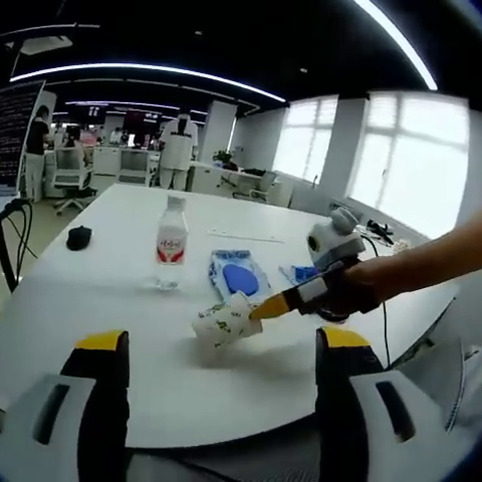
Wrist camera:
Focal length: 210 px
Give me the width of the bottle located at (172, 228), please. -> roughly 4.7cm
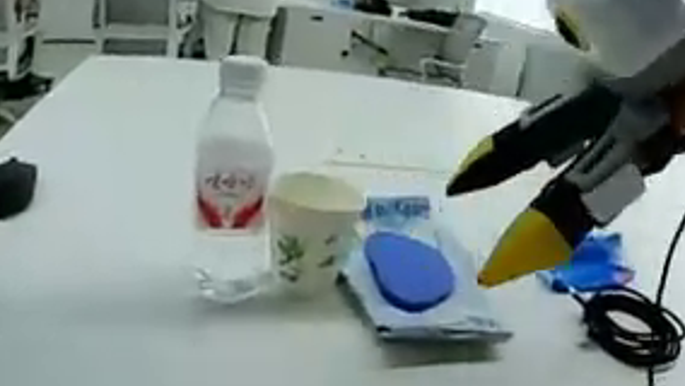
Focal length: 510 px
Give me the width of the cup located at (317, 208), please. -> roughly 6.2cm
